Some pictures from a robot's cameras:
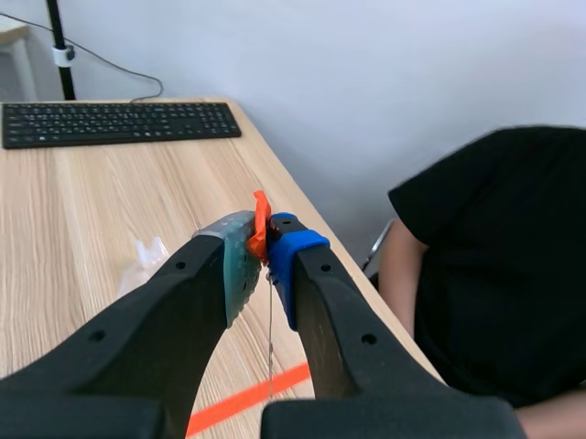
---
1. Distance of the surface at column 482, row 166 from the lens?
23.2 inches
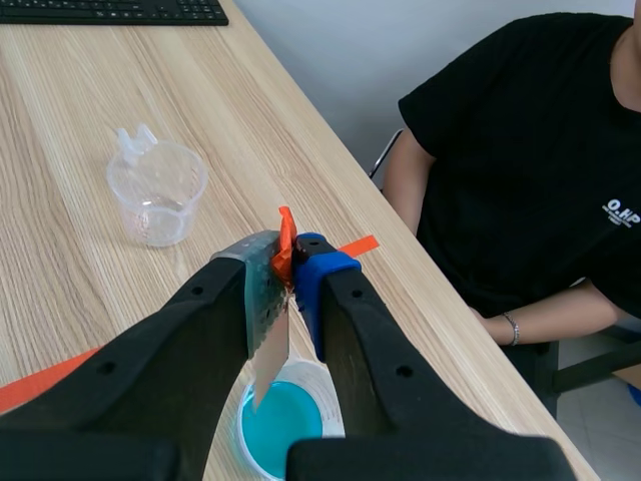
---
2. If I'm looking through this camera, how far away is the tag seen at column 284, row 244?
4.9 inches
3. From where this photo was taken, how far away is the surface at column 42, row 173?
17.3 inches
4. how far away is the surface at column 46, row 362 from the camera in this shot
13.6 inches
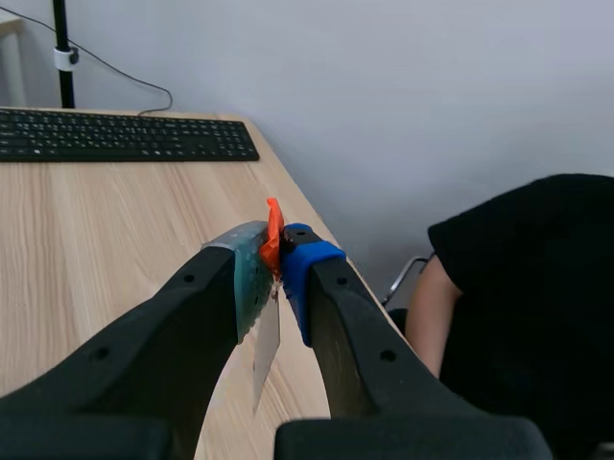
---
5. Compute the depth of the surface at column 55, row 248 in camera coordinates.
18.2 inches
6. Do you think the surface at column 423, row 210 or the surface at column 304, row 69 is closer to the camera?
The surface at column 304, row 69
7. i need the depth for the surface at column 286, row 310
20.2 inches
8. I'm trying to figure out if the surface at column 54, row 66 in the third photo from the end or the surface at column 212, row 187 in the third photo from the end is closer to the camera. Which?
The surface at column 212, row 187 in the third photo from the end
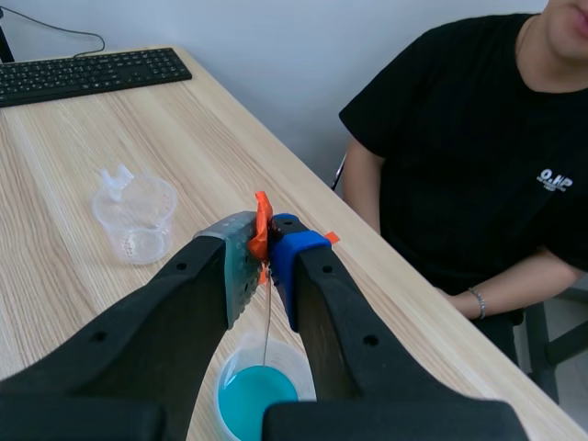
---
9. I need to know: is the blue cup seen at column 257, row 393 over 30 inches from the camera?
No
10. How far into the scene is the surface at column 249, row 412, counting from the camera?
14.3 inches
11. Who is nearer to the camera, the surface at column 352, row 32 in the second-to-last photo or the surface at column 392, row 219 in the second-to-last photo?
The surface at column 352, row 32 in the second-to-last photo
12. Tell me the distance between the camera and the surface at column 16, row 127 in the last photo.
23.0 inches
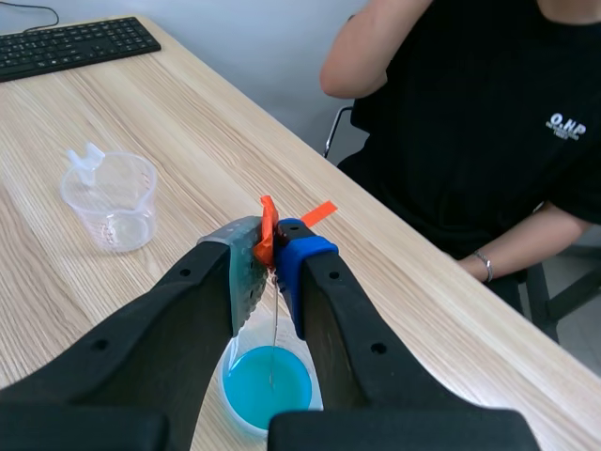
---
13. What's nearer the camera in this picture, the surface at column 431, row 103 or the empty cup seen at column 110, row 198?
The empty cup seen at column 110, row 198
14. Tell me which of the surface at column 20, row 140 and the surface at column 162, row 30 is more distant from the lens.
The surface at column 162, row 30
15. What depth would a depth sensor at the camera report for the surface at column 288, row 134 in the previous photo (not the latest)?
40.4 inches
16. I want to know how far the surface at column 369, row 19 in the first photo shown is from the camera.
27.4 inches
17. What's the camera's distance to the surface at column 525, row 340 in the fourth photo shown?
51.7 inches
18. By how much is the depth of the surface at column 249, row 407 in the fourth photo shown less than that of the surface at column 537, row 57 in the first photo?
12.0 inches
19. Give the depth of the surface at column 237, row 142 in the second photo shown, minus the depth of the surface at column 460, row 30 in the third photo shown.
-3.4 inches
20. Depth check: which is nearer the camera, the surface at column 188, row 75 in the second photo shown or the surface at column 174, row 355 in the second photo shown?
The surface at column 174, row 355 in the second photo shown
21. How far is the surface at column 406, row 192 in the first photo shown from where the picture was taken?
27.4 inches
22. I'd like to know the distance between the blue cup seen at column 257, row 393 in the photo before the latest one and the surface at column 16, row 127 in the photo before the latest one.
22.8 inches
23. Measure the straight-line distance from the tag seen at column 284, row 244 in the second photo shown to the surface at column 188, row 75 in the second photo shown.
22.8 inches
